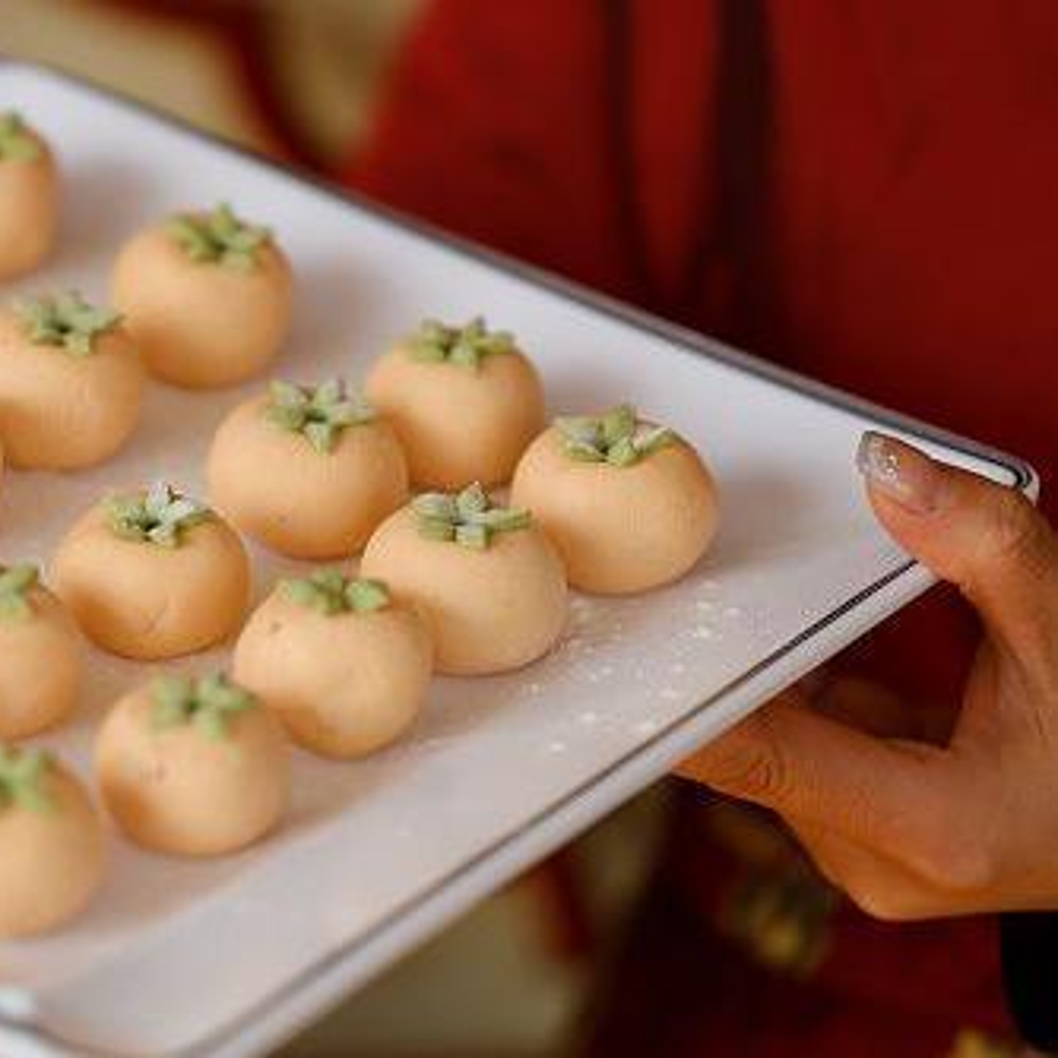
What depth does the camera see the green leaf decoration at (612, 438) at in mm?
Approximately 939 mm.

What is the distance between the camera and point (521, 11) in mm?
The camera is 1130 mm from point (521, 11).

Estimate depth: point (144, 159). Measure in mm.
That's 1069 mm.

what is distance of point (879, 283) to the camera
Measure in mm.
Maybe 1088 mm.

Checking: how far is point (191, 435) from my camera right now in mm?
995 mm from the camera.

